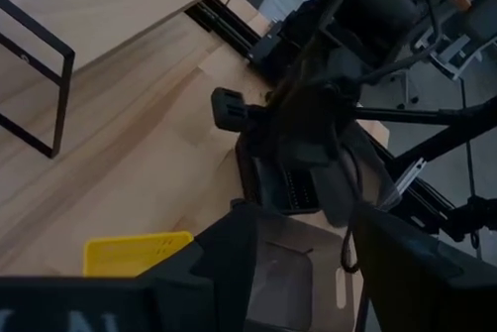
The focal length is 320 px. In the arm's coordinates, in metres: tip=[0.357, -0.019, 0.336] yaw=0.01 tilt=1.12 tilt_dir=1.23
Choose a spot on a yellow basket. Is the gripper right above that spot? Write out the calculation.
Yellow basket: at (120, 256)
Going straight down, the gripper lands: below the picture
Gap right in the picture ≈ -0.012 m
Gap up in the picture ≈ 0.086 m
Picture right, in the arm's axes = (cos(yaw), sin(yaw)) = (cos(0.01), sin(0.01)) = (1.000, 0.010)
Picture up, in the arm's axes = (-sin(yaw), cos(yaw)) = (-0.010, 1.000)
Move = gap right * picture right + gap up * picture up = -0.012 * (1.000, 0.010) + 0.086 * (-0.010, 1.000) = (-0.013, 0.086) m
New position = tip + move = (0.357, -0.019) + (-0.013, 0.086) = (0.344, 0.067) m
Length of the move = sqrt((-0.013)^2 + 0.086^2) = 0.087 m
Lined up (within 0.02 m)? 0.087 >= 0.02, so no
